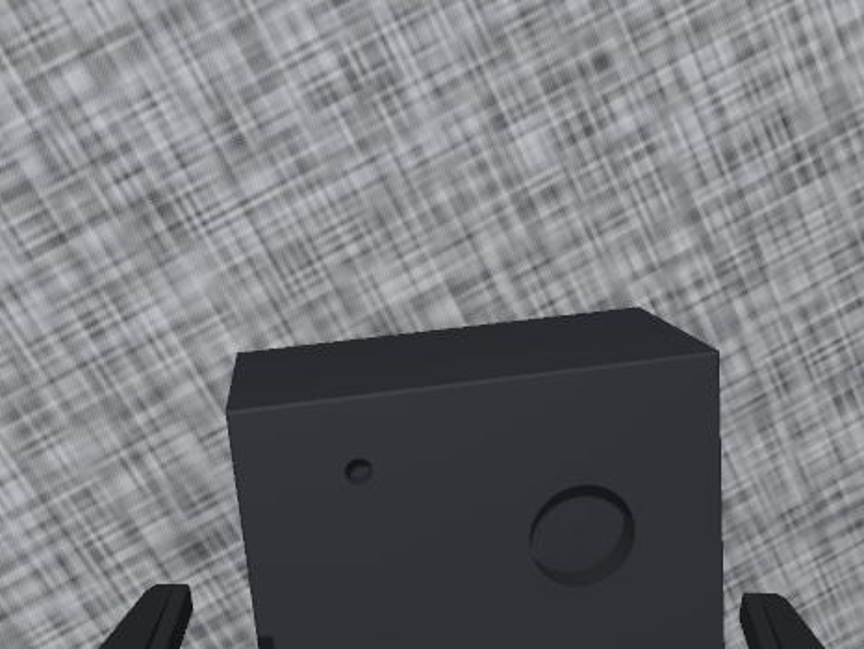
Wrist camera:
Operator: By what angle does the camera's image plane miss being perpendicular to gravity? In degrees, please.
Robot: 14
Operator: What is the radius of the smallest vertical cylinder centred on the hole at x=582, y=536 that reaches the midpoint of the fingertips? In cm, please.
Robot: 3
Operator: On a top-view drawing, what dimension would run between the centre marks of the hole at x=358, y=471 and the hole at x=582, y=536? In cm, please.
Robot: 4
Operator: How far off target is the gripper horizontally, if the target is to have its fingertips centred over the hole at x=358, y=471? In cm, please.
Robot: 1
